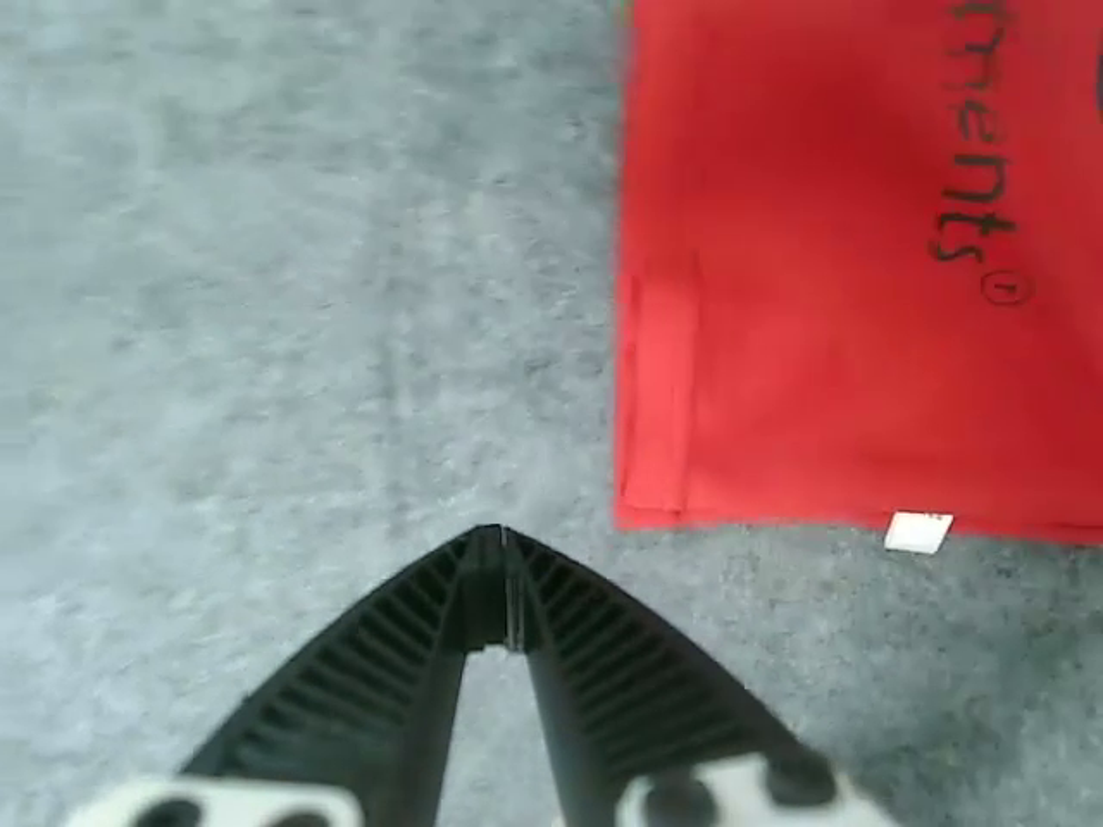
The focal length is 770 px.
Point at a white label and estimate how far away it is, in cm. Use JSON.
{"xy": [914, 533], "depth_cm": 23.3}
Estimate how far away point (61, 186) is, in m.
0.221
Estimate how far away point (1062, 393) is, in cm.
21.7
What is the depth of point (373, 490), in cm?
23.8
